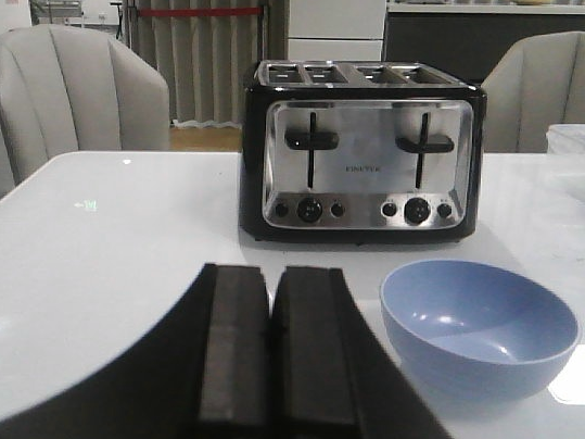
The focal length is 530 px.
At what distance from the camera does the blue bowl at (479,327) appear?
44.3 cm
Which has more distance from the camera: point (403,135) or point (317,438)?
point (403,135)
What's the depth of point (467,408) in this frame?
38.0 cm
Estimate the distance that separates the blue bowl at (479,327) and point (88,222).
44.7 cm
